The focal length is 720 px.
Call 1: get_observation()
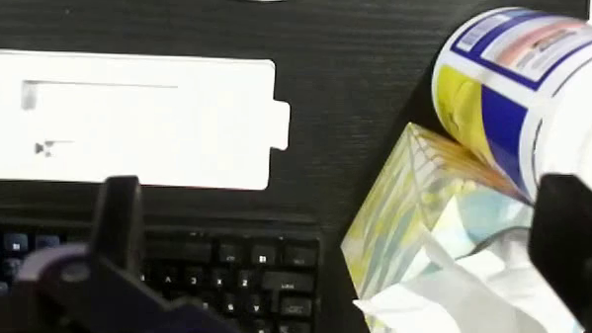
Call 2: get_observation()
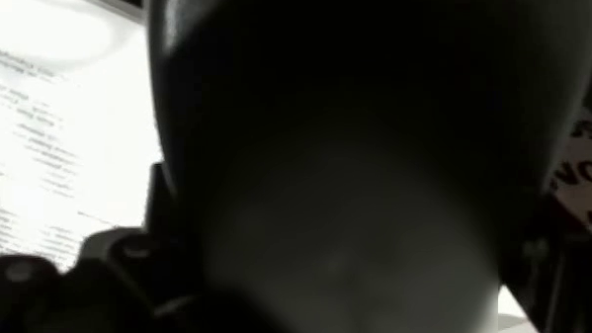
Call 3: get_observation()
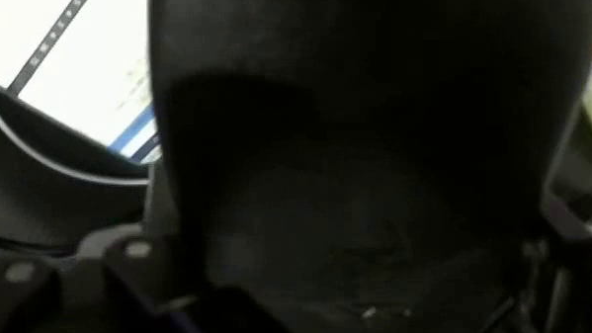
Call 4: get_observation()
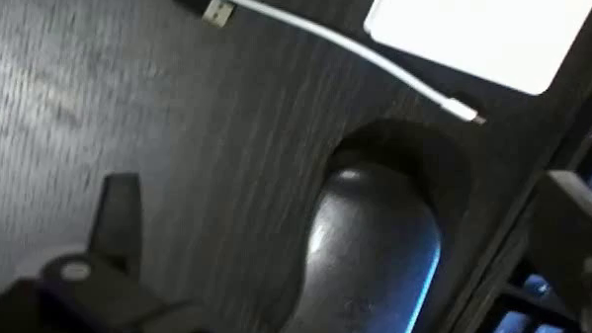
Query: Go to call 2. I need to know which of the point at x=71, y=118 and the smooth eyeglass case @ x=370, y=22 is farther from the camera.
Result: The point at x=71, y=118
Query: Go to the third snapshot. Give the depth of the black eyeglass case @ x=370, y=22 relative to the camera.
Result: 11.2 cm
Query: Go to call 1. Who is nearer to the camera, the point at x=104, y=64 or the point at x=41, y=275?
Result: The point at x=41, y=275
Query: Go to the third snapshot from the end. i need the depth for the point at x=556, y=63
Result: 12.7 cm
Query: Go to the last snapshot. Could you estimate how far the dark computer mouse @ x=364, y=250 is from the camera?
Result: 41.4 cm
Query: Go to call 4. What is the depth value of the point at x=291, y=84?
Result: 39.1 cm
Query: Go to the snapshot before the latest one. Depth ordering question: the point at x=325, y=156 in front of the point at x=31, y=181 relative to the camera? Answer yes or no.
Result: Yes
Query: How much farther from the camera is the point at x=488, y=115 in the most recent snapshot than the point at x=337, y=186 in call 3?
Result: 26.8 cm
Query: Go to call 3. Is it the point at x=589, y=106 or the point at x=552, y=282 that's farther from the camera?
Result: The point at x=589, y=106
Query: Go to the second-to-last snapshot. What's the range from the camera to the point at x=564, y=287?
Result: 13.9 cm
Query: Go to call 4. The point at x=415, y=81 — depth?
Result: 38.6 cm
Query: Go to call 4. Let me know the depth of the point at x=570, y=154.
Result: 39.2 cm
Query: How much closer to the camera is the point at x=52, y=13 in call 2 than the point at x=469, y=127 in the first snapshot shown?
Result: 24.1 cm
